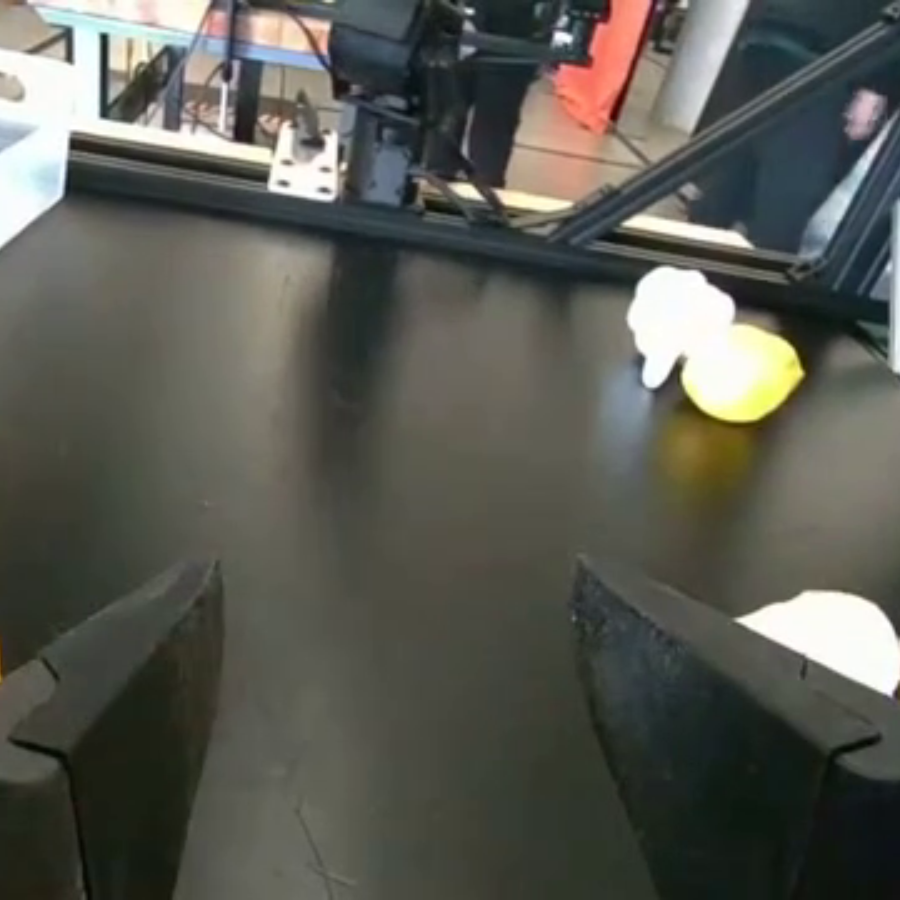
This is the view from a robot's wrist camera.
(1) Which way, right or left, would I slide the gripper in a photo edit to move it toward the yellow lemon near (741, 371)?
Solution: right
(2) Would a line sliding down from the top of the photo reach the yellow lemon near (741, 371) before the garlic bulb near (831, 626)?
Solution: yes
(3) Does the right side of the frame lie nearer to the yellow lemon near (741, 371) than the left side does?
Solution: yes
